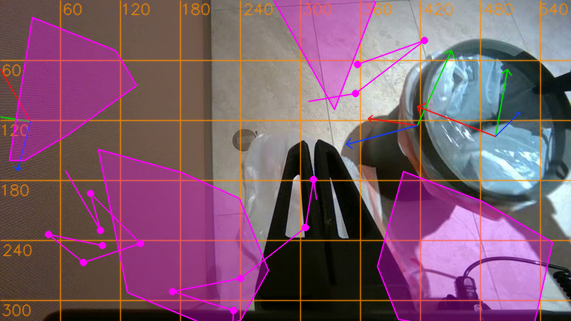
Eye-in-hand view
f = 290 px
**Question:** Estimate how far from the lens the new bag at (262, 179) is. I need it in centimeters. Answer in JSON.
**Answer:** {"value_cm": 67.1}

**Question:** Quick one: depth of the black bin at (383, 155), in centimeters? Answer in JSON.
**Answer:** {"value_cm": 60.9}

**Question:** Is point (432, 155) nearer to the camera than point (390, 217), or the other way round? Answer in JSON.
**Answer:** {"value": "point (432, 155)"}

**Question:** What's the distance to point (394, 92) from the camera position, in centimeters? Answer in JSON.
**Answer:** {"value_cm": 81.4}

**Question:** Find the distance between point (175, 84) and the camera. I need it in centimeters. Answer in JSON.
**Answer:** {"value_cm": 50.3}

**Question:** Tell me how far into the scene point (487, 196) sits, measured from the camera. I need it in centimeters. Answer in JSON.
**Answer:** {"value_cm": 39.4}

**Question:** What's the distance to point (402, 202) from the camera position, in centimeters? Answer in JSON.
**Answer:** {"value_cm": 69.7}

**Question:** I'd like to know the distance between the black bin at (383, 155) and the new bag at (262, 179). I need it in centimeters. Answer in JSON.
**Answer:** {"value_cm": 27.0}

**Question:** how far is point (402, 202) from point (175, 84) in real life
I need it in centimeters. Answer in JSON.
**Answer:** {"value_cm": 55.9}

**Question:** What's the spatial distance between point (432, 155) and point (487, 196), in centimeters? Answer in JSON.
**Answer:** {"value_cm": 9.1}

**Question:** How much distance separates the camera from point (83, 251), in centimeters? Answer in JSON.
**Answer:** {"value_cm": 25.3}

